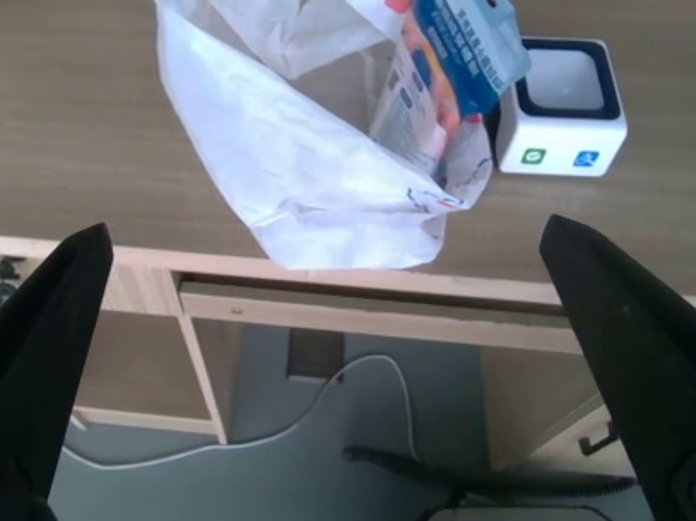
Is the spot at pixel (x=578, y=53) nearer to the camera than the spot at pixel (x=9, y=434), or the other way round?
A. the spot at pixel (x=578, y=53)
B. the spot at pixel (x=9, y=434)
B. the spot at pixel (x=9, y=434)

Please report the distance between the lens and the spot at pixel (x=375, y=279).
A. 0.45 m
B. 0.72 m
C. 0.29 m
A. 0.45 m

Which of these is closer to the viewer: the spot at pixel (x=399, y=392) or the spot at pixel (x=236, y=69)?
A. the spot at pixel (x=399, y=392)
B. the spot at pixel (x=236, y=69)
B. the spot at pixel (x=236, y=69)

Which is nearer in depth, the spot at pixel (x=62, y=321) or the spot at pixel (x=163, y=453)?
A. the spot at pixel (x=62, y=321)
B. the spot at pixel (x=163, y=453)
A. the spot at pixel (x=62, y=321)

